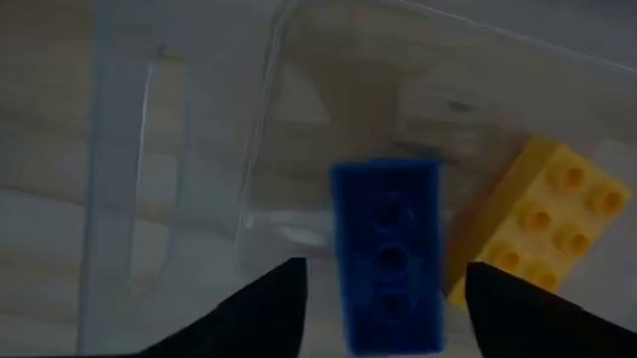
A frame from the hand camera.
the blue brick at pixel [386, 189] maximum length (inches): 2.7
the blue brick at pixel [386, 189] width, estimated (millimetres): 33
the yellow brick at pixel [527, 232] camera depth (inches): 5.1
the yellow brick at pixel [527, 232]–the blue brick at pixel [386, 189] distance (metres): 0.049
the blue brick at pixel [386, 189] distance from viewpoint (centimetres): 12.6
